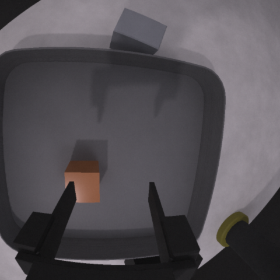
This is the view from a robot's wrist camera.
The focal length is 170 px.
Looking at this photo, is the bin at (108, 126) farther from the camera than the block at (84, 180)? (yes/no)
Yes
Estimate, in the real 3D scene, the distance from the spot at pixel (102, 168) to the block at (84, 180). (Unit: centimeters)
6
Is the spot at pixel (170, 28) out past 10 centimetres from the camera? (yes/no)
Yes
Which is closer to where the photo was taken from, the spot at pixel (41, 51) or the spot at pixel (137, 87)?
spot at pixel (41, 51)
